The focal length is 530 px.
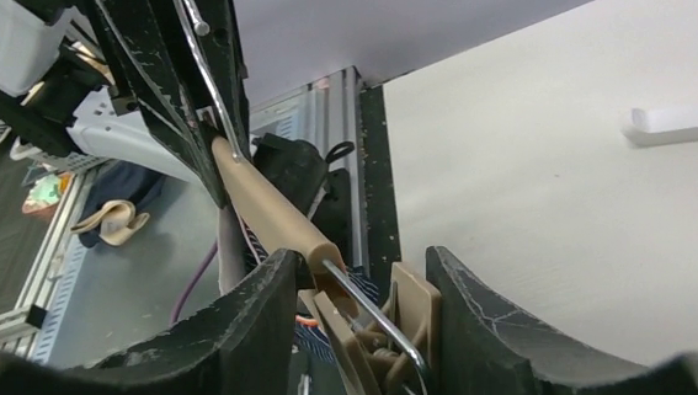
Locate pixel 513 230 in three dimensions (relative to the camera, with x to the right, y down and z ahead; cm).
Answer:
(16.3, 3.3, 52.1)

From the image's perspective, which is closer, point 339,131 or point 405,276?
point 405,276

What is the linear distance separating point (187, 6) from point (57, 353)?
0.647 metres

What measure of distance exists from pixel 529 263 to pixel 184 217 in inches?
19.55

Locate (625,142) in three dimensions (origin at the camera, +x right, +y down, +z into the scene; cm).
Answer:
(27.7, -5.5, 52.1)

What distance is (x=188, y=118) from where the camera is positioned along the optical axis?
0.262m

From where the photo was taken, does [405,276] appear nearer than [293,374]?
Yes

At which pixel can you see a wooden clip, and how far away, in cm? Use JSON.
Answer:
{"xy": [388, 348], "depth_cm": 14.2}

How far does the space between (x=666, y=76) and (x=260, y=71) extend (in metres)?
0.548

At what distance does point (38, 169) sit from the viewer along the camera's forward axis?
2533 millimetres

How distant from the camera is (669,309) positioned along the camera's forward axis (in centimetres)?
41.4

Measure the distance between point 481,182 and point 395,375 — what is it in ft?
1.522

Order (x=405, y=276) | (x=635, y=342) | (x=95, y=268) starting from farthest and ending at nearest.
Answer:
(x=95, y=268)
(x=635, y=342)
(x=405, y=276)

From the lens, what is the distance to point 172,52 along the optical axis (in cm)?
25.8

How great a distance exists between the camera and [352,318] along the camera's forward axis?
6.01 inches

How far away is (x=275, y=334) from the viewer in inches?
4.15

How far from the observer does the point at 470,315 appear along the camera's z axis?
0.093 m

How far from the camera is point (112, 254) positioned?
804 mm
